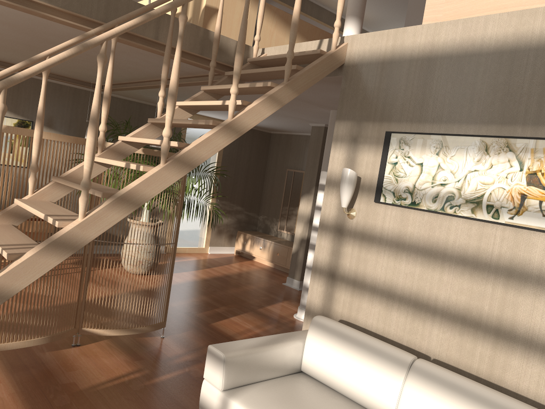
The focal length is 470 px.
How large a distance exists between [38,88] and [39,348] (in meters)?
4.02

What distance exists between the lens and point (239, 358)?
264cm

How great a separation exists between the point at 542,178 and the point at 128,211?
2.21 metres

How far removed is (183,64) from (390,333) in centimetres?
301

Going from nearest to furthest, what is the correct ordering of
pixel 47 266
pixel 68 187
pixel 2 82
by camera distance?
pixel 2 82
pixel 47 266
pixel 68 187

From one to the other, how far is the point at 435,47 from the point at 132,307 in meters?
3.78

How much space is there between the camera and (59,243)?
236 cm

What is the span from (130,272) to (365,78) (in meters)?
4.24

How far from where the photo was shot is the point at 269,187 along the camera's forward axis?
907 cm

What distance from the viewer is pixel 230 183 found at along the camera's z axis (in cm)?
867

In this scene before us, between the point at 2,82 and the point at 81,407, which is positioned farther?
the point at 81,407

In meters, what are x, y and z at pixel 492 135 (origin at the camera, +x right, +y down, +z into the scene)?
(1.26, -0.40, 2.69)

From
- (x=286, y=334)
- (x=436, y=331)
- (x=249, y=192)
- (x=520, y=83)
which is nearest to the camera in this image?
(x=520, y=83)

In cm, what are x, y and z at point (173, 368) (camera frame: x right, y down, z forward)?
(-76, 126, 364)

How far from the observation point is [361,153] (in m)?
3.37

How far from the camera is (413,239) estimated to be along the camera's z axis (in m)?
3.02

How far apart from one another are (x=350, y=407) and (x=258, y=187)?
6754 millimetres

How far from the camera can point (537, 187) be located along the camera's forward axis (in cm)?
249

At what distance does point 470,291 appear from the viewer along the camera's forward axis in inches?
107

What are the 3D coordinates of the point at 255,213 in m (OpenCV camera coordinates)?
(-0.34, 0.18, 9.17)

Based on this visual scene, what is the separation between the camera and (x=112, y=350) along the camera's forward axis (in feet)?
12.4

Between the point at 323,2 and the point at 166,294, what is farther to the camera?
the point at 323,2

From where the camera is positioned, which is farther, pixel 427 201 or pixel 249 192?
pixel 249 192
